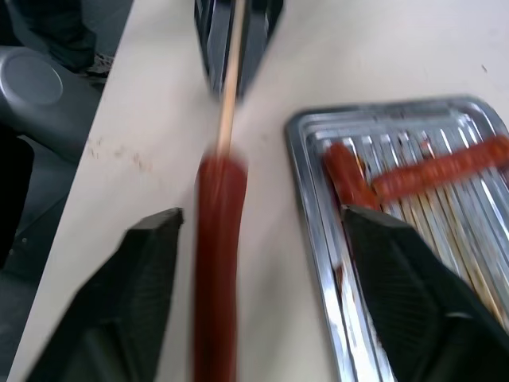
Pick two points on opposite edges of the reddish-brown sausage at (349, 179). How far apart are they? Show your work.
Real size: about 1.8 cm
Opposite edges: (335, 188), (362, 173)
Size in the image = sqrt((362 - 335)^2 + (188 - 173)^2) = 31 px
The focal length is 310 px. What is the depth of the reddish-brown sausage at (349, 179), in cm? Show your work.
Distance from the camera = focal length * real size / size in the image = 310 * 1.8 / 31 = 18.0 cm
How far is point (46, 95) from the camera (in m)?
0.341
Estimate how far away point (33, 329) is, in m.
0.142
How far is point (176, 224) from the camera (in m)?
0.099
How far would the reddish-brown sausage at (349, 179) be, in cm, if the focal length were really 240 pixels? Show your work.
Distance from the camera = focal length * real size / size in the image = 240 * 1.8 / 31 = 13.9 cm
